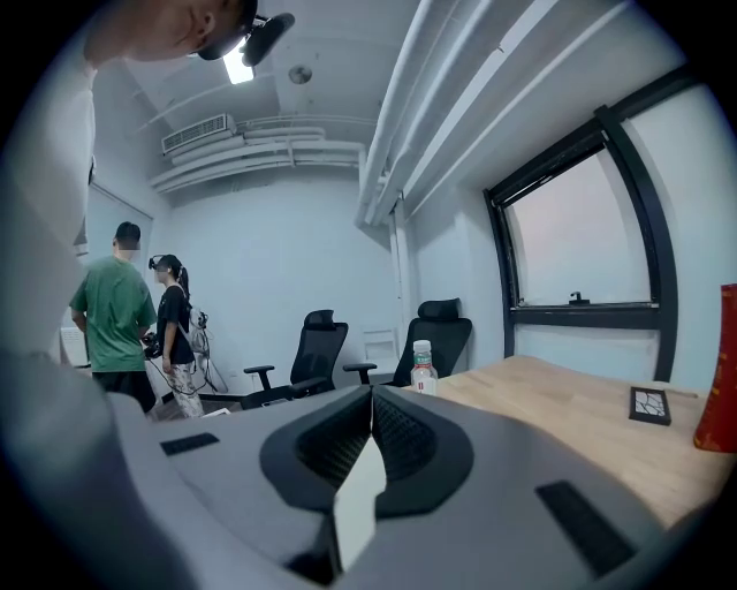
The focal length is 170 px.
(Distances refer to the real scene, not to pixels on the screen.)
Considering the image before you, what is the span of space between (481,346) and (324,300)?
1.503 m

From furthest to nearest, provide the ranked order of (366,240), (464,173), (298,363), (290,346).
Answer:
(366,240) > (290,346) > (298,363) > (464,173)

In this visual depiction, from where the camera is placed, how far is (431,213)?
4.426 ft

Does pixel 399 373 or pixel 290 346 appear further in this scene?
pixel 290 346

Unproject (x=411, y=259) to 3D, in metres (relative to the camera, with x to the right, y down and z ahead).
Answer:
(0.399, -0.377, 1.698)

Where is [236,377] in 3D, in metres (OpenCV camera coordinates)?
(-1.538, 0.910, 1.587)

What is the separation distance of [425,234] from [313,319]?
1240mm

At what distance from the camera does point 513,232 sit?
0.923 meters

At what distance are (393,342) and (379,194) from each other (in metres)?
1.563

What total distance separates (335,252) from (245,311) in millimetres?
1192

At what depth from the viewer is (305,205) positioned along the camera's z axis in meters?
1.844

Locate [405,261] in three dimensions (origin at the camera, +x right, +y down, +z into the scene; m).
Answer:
(0.302, -0.322, 1.504)

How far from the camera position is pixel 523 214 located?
2.689 feet

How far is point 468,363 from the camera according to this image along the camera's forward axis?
3.325 feet

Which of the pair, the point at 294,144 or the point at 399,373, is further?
the point at 294,144

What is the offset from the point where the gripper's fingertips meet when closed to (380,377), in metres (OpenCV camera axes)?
(0.096, 0.761, 1.574)

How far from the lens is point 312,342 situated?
1.391 m

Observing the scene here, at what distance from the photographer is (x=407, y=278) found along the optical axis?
1.504 metres

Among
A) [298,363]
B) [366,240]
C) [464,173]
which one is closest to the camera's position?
[464,173]

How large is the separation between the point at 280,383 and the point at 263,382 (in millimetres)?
681

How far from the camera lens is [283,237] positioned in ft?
5.838

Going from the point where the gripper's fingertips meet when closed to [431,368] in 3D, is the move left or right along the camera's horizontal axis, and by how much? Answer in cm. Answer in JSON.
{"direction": "right", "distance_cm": 14.5}

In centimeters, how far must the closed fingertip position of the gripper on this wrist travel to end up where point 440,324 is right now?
112.4

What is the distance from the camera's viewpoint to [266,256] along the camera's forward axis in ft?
5.681

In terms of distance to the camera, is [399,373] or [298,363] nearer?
[399,373]

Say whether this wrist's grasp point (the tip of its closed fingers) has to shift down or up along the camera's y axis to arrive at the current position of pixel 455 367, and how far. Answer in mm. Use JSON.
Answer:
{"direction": "down", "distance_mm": 410}

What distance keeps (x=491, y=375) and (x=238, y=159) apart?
9.200 feet
